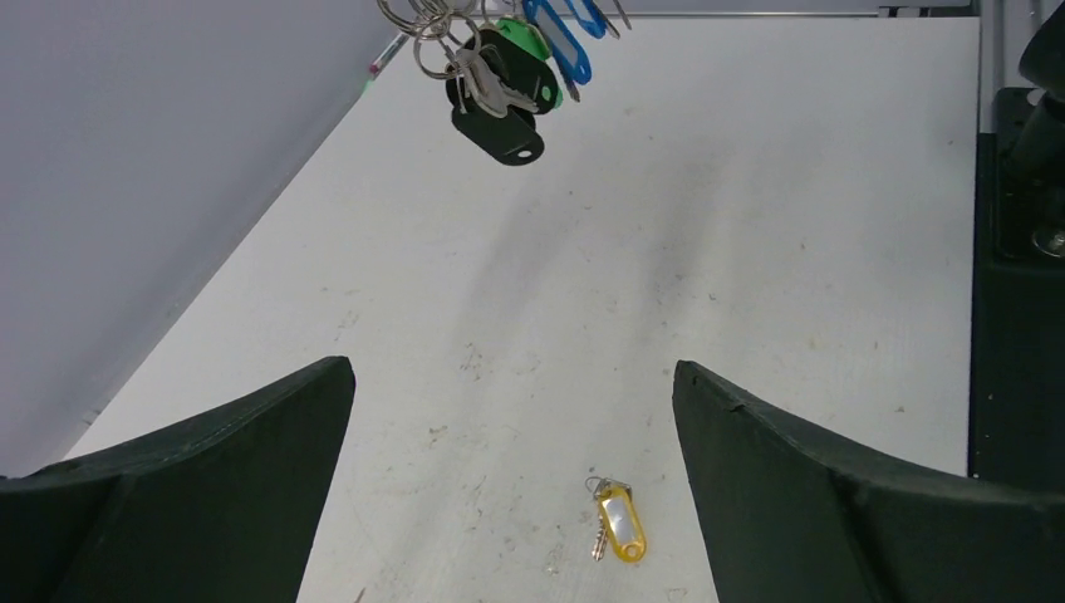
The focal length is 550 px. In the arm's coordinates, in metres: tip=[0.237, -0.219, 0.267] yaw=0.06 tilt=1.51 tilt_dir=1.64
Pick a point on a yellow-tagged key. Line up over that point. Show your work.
Yellow-tagged key: at (612, 493)
Where the gripper would land: (611, 559)
Gap right in the picture ≈ 0.005 m
Gap up in the picture ≈ 0.042 m
Picture right, in the arm's axes = (cos(yaw), sin(yaw)) = (cos(0.06), sin(0.06)) = (0.998, 0.060)
Picture up, in the arm's axes = (-sin(yaw), cos(yaw)) = (-0.060, 0.998)
Move = gap right × picture right + gap up × picture up = 0.005 × (0.998, 0.060) + 0.042 × (-0.060, 0.998) = (0.002, 0.042) m
Goal = tip + move = (0.237, -0.219) + (0.002, 0.042) = (0.239, -0.177) m
Length of the move = √(0.002² + 0.042²) = 0.042 m
Lined up to begin with (within 0.02 m)? 0.042 ≥ 0.02, so no
